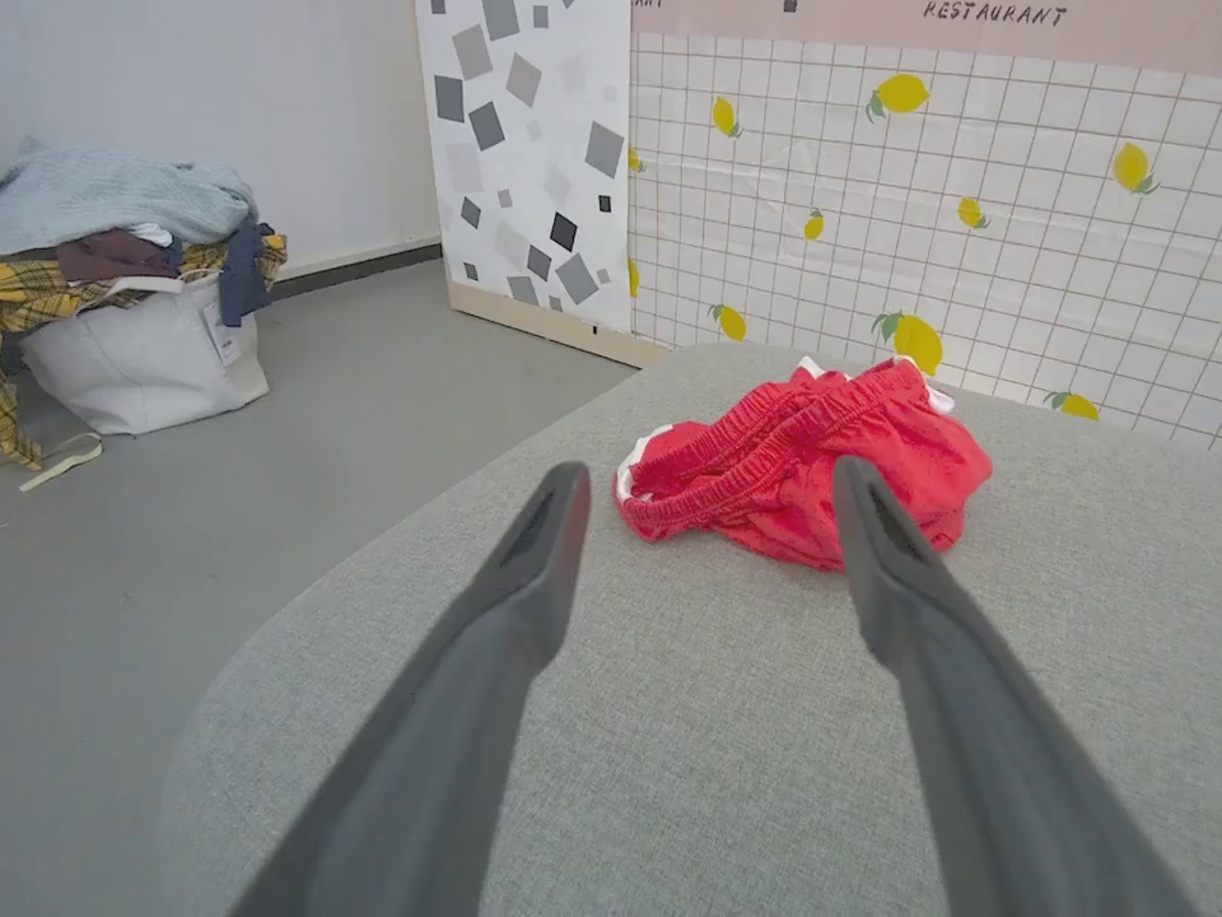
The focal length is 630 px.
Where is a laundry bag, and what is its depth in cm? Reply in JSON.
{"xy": [144, 364], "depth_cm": 102.9}
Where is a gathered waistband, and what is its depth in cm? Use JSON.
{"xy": [769, 427], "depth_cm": 31.6}
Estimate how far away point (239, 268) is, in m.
1.076
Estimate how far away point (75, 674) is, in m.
0.686
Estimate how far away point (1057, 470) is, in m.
0.396
